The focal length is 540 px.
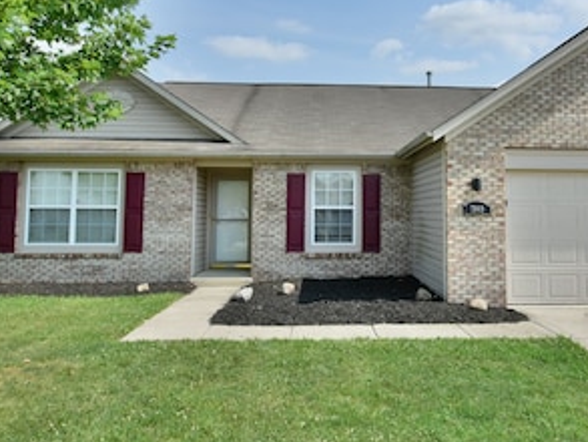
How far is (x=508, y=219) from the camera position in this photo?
29.5ft

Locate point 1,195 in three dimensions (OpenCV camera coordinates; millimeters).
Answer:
(-6275, -625, 12524)

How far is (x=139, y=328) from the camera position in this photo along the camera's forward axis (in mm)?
8370

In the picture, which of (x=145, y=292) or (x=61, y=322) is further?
(x=145, y=292)

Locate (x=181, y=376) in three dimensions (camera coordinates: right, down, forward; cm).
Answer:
(-112, 159, 599)

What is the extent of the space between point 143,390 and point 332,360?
2034 millimetres

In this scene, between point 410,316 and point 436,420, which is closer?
point 436,420

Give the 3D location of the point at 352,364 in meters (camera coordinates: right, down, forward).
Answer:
(0.69, 1.58, 6.18)

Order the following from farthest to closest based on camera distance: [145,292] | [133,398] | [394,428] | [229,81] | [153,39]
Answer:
[229,81] > [145,292] > [153,39] > [133,398] > [394,428]

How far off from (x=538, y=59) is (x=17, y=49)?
25.3 feet

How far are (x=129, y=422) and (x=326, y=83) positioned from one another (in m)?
13.7

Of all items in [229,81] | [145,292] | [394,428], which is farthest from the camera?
[229,81]

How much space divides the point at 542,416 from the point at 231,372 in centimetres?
314

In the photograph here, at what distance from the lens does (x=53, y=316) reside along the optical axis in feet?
30.6

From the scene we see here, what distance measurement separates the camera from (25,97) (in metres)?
5.85

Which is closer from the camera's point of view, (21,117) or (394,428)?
(394,428)

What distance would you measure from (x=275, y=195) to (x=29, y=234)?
5471 millimetres

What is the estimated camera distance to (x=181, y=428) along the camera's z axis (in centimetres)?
465

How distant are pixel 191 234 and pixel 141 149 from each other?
2.15m

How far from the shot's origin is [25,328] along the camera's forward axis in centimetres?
849

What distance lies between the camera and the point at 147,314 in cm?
936

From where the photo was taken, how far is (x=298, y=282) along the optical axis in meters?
11.9

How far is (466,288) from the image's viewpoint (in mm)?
8973
